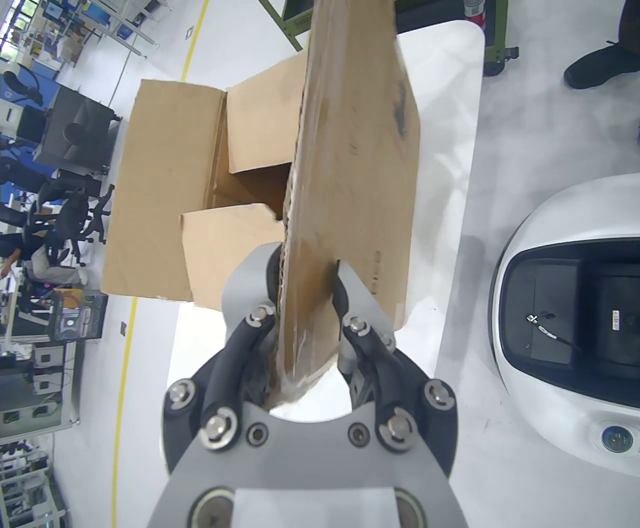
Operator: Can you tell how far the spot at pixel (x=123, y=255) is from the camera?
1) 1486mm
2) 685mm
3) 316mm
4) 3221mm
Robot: 3)
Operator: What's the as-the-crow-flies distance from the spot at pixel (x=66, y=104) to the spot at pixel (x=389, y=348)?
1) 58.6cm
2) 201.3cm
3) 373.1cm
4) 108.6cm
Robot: 3)
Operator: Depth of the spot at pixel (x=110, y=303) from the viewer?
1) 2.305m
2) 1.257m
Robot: 1)
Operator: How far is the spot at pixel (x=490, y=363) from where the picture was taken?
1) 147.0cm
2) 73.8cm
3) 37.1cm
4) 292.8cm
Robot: 2)
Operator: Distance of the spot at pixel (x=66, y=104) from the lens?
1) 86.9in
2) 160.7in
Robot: 1)
